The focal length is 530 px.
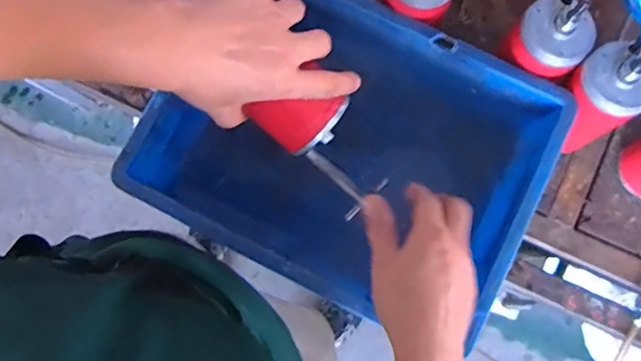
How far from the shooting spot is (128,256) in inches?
19.08

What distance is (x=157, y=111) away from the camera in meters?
0.562

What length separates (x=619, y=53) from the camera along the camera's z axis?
49.8cm

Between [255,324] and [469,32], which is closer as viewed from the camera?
[255,324]

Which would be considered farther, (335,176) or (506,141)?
(506,141)

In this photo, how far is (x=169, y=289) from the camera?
1.519ft

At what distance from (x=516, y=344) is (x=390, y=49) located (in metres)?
1.036

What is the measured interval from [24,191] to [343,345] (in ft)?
3.205

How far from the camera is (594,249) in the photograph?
640 mm

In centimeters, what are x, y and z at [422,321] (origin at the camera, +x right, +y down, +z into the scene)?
(7.8, 10.7, 40.1)

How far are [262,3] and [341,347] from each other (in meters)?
1.086

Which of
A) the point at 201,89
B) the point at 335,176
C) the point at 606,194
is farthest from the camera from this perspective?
the point at 606,194

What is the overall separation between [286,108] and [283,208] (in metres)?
0.200

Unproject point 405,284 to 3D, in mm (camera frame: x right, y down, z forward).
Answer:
(68, 83, 421)

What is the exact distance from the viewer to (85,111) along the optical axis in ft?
5.049

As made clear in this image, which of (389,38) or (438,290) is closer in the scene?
(438,290)

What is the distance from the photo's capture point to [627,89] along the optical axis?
492 millimetres

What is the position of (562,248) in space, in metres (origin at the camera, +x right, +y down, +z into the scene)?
(0.302, 0.084, 0.642)

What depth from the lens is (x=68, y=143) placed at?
154.3 cm

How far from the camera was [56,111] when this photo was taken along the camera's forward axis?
60.92 inches

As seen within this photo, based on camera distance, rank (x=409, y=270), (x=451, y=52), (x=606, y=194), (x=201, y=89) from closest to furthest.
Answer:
(x=201, y=89) → (x=409, y=270) → (x=451, y=52) → (x=606, y=194)

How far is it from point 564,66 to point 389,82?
0.624 feet

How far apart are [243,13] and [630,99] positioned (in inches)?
14.62
